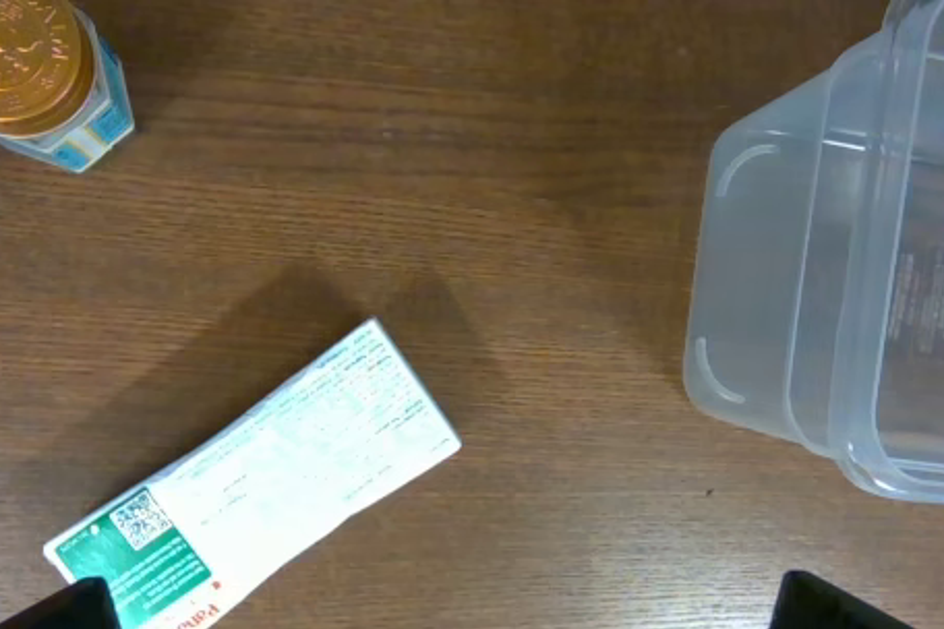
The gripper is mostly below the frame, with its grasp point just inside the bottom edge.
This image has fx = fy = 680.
> can u tell if the small bottle near 15,61 is left or right of gripper
Answer in a sentence.
The answer is left.
> how far till the fingertips are even with the small bottle near 15,61
Use cm. Tell me briefly.
Looks like 11.0cm.
> in my own camera frame should I move up or down so I'm pointing straight at the small bottle near 15,61
Answer in a sentence.
Go up to aim at the small bottle near 15,61.
